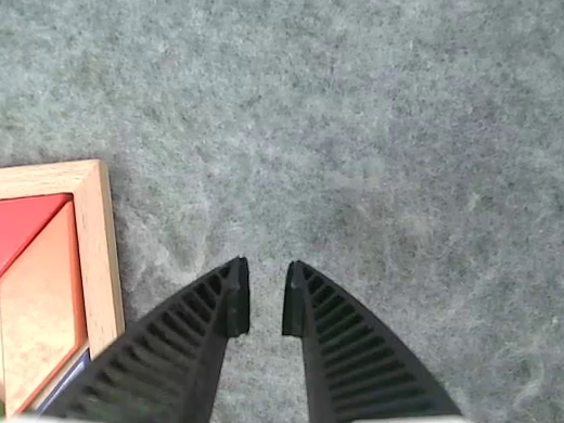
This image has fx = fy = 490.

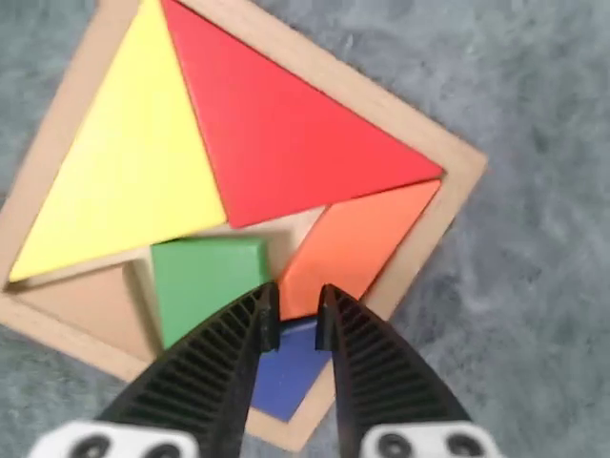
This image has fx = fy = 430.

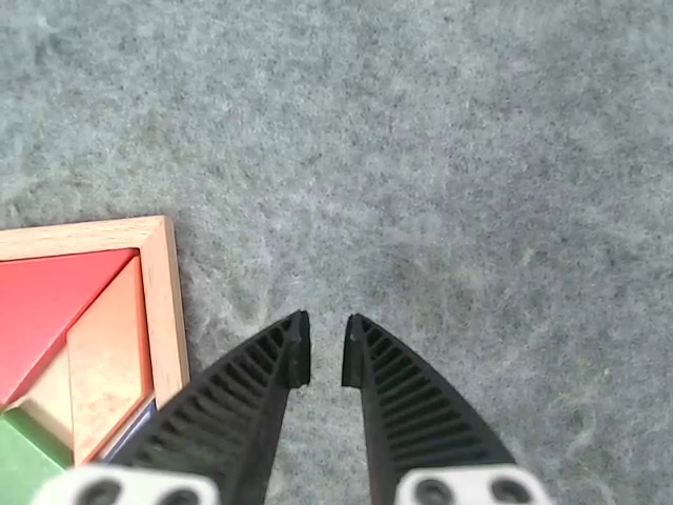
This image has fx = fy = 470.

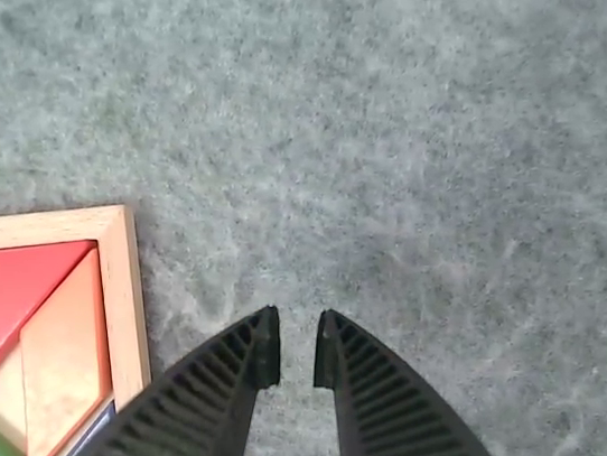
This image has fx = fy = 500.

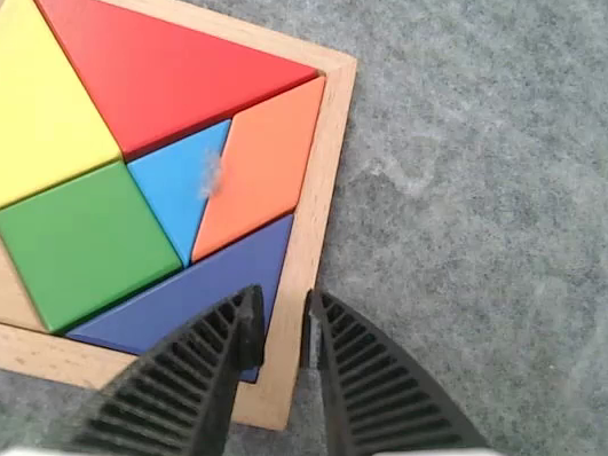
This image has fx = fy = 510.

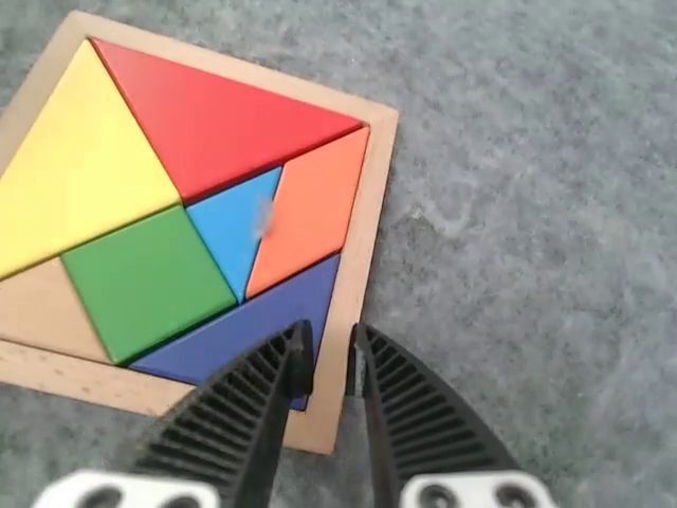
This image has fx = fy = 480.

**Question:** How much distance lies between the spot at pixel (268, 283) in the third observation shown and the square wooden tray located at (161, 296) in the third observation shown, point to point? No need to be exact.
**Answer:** Around 4 cm.

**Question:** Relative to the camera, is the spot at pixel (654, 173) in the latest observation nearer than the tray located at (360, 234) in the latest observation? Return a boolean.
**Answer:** False

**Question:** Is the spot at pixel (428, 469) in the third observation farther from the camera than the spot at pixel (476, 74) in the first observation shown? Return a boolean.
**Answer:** False

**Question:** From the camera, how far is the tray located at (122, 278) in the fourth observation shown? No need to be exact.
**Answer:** Around 16 cm.

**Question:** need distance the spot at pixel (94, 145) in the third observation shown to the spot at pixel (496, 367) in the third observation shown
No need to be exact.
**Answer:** Around 17 cm.

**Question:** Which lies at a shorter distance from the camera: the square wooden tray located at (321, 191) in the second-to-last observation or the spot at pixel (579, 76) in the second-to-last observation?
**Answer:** The square wooden tray located at (321, 191) in the second-to-last observation.

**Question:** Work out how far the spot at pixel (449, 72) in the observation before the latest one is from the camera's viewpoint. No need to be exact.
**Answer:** Around 19 cm.

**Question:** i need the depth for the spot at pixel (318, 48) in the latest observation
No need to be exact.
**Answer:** Around 19 cm.

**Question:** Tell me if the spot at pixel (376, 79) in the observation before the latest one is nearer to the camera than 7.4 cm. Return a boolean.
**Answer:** False

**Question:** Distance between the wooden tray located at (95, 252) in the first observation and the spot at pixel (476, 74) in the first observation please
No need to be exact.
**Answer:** Around 15 cm.

